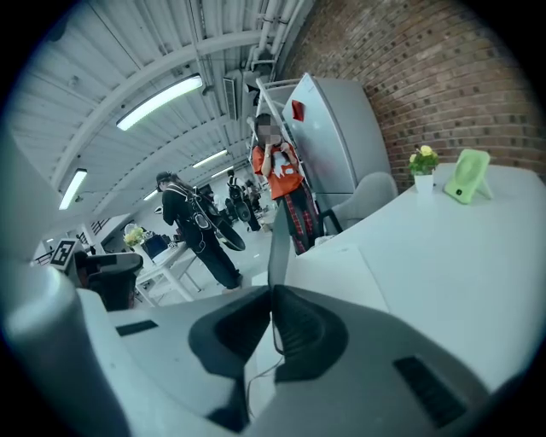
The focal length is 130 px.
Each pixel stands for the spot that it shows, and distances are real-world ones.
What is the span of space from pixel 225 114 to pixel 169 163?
2.300 m

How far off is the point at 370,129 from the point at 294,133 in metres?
0.651

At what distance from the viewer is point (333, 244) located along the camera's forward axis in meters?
0.323

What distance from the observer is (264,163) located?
1.016 m

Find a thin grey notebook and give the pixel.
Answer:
[279,243]

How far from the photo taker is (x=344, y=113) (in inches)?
25.73

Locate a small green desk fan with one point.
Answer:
(468, 175)

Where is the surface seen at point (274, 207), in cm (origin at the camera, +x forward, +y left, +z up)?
(282.4, -0.6, 28.5)

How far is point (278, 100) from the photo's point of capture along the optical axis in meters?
1.197

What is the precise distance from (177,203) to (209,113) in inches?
99.71

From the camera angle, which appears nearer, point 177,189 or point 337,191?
point 337,191

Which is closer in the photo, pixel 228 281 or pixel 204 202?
pixel 204 202

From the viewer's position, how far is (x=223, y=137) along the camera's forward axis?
3561mm

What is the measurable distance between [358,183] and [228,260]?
156.7 cm

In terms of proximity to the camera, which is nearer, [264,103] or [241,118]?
[264,103]

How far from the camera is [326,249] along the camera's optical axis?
1.028 ft

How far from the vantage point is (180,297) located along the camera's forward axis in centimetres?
167.6

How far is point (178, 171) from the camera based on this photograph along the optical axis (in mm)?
3771

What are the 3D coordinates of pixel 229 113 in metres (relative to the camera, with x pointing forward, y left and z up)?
(2.226, 0.949, 2.320)
